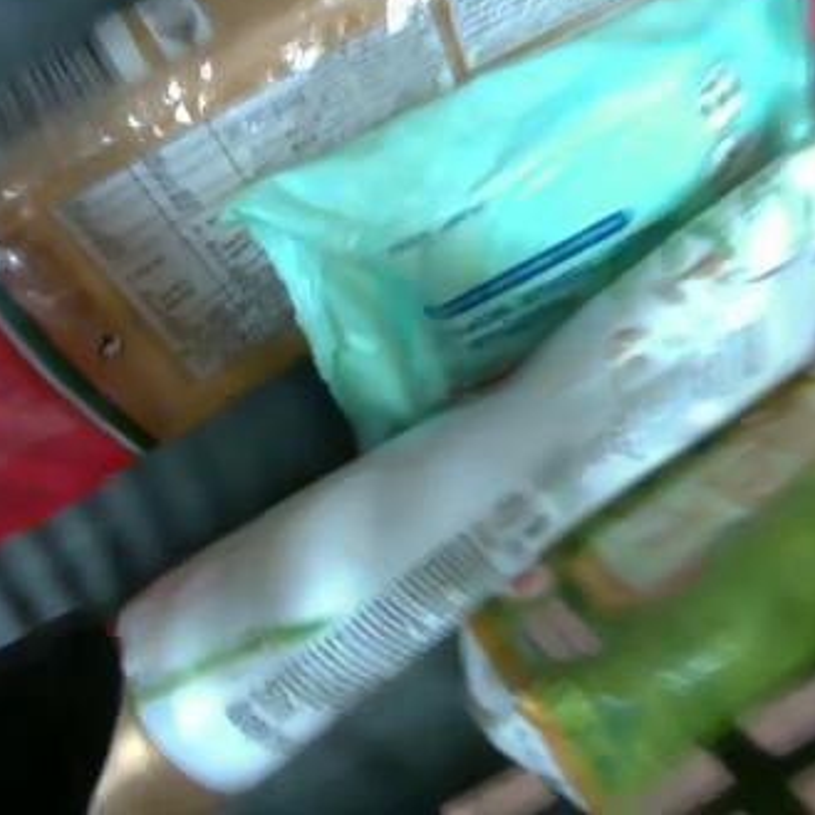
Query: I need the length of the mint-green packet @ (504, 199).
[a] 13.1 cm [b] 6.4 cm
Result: a
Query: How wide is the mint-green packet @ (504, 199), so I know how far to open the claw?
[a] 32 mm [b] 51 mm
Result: b
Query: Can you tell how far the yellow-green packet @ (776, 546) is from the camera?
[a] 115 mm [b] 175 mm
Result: b
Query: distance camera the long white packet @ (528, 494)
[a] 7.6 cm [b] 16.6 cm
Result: b
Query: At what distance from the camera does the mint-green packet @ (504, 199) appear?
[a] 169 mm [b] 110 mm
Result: a
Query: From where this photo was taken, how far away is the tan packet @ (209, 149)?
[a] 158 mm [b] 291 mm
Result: a
